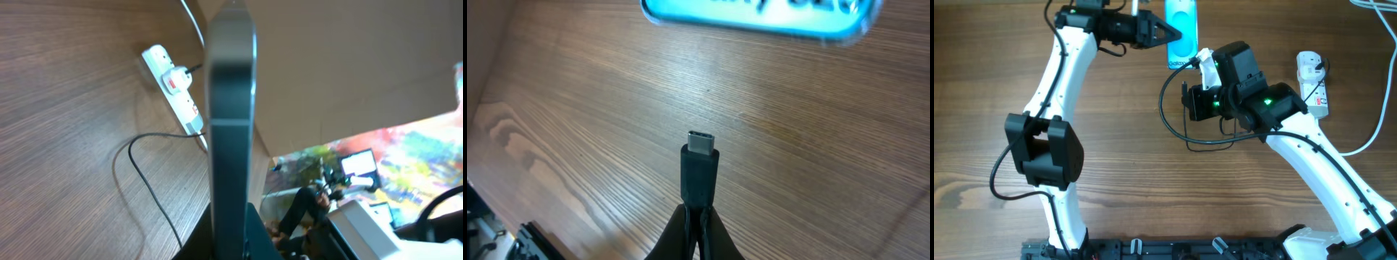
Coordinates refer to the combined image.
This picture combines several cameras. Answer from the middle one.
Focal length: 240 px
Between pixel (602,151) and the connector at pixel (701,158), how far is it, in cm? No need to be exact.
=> 38 centimetres.
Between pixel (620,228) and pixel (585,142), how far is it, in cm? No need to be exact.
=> 18 centimetres.
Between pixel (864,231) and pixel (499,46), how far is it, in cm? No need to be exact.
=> 91 centimetres.
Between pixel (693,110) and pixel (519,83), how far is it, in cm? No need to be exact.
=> 50 centimetres.
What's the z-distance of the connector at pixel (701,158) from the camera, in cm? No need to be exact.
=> 9 centimetres.
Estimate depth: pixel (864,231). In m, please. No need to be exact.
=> 0.24 metres.
